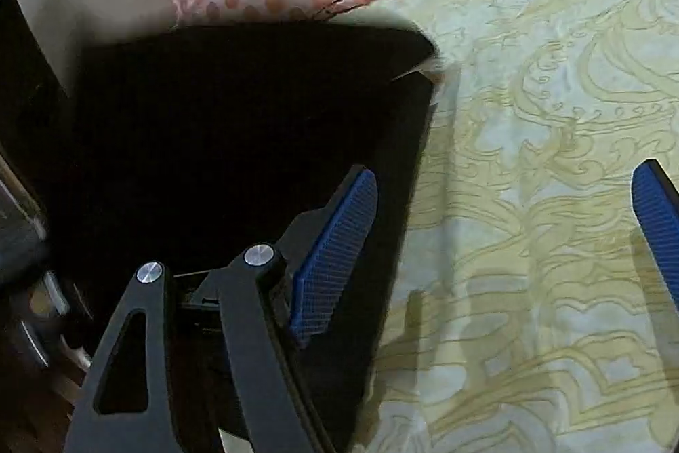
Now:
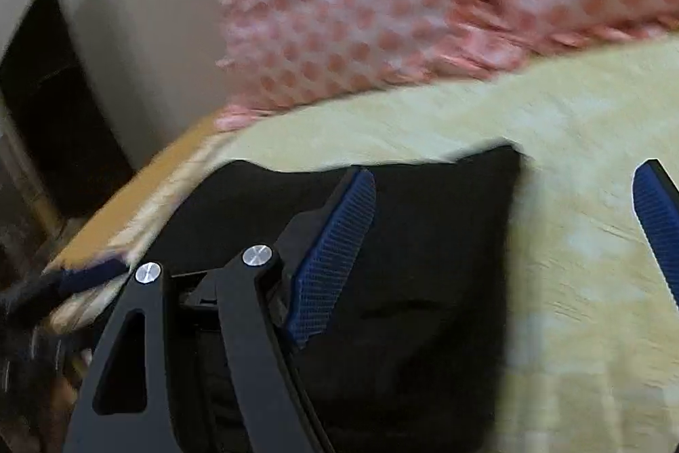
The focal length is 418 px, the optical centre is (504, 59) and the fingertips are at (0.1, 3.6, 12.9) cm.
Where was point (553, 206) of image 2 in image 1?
[474, 101]
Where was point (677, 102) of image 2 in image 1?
out of view
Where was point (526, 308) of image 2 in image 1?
[441, 217]
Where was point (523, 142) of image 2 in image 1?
[450, 42]
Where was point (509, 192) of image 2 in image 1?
[433, 97]
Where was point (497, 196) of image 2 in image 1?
[422, 108]
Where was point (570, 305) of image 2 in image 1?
[488, 210]
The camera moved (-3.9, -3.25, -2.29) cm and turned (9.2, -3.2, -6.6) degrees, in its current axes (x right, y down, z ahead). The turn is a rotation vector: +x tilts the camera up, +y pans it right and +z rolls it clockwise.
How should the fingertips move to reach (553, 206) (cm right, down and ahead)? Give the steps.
In image 1: (474, 101)
Lens distortion: small
Without the rotation = (474, 101) rotated by (-9.2, 3.2, 6.6) degrees = (488, 168)
Parallax in x = 488 - 553 = -65 px
Pixels from centre = 488 - 504 = -16 px
Depth = (focal length * move right - pixels from centre * move ahead) / parallax = (418 * (-3.9) - (-16) * (-2.29)) / (-65) = (-1630.2 - 36.64) / (-65) = -1666.84 / (-65) = 25.6 cm
Right of the camera: about 3.2 cm
Down from the camera: about 9.5 cm
From the fingertips = (right, down, depth) - fingertips = (3.2, 9.5, 25.6) - (0.1, 3.6, 12.9) = (3.1, 5.9, 12.7) cm
Between the fingers? no
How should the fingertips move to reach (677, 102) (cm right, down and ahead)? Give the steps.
In image 1: out of view, so can't triangulate
Depth by eye: about 31.0 cm
Right of the camera: about 13.7 cm
Down from the camera: about 3.4 cm
From the fingertips = (right, down, depth) - fingertips = (13.7, 3.4, 31.0) - (0.1, 3.6, 12.9) = (13.6, -0.2, 18.1) cm
Between the fingers? no
